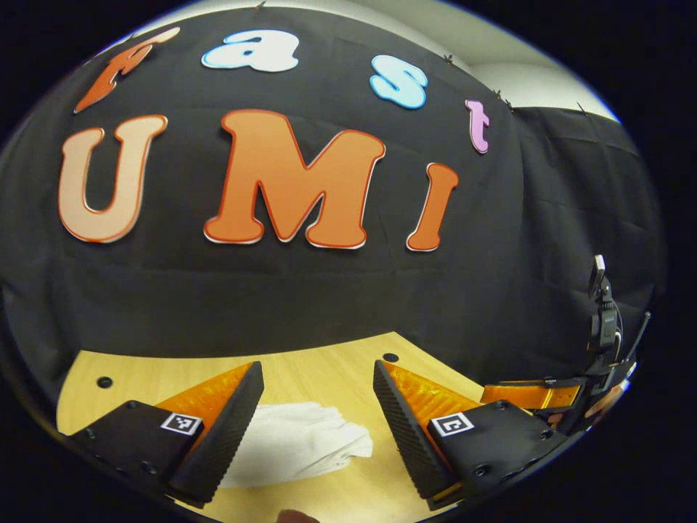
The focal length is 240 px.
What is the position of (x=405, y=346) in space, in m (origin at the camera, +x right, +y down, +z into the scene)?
(0.218, 0.350, 0.790)

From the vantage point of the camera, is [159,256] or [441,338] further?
[441,338]

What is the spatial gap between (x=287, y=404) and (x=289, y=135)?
68.9 centimetres

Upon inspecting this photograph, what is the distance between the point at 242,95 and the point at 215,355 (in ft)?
2.385

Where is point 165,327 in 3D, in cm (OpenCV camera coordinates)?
(-42.2, 17.7, 40.0)

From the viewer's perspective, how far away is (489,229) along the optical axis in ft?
2.687

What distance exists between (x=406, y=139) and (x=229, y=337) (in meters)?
0.787

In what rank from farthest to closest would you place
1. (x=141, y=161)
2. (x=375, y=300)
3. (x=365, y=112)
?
(x=375, y=300) → (x=365, y=112) → (x=141, y=161)

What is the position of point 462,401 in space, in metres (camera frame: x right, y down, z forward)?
(0.056, 0.072, 0.080)

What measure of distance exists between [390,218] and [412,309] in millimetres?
418

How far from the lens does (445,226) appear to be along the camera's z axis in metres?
0.765

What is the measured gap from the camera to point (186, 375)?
41.3 centimetres

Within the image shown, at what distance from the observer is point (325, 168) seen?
19.11 inches

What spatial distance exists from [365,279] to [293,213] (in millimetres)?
304

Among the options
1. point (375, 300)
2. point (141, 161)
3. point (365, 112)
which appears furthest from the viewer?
point (375, 300)

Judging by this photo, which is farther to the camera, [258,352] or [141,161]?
[258,352]

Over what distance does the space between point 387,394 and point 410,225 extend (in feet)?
2.088

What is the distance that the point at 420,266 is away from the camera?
0.779 meters

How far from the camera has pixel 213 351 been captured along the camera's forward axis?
0.488 metres

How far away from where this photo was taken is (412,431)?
6.5 centimetres

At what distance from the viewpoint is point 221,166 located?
14.87 inches

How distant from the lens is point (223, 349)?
1.651 ft

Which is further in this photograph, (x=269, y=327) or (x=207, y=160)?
(x=269, y=327)
